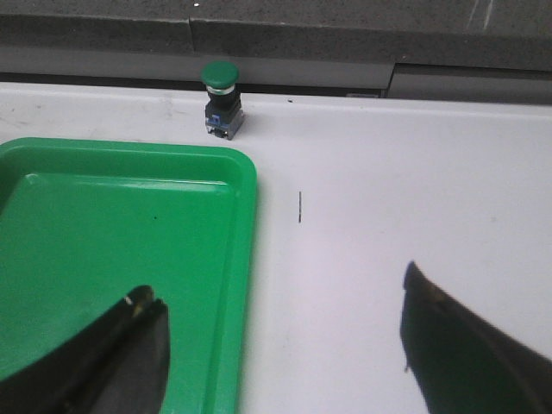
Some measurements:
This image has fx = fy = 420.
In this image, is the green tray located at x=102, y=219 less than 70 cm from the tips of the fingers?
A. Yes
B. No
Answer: A
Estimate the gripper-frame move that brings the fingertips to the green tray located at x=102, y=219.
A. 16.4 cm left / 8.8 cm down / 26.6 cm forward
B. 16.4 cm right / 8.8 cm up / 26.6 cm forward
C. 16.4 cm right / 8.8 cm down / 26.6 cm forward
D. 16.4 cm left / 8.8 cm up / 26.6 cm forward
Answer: A
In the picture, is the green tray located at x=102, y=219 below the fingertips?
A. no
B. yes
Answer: A
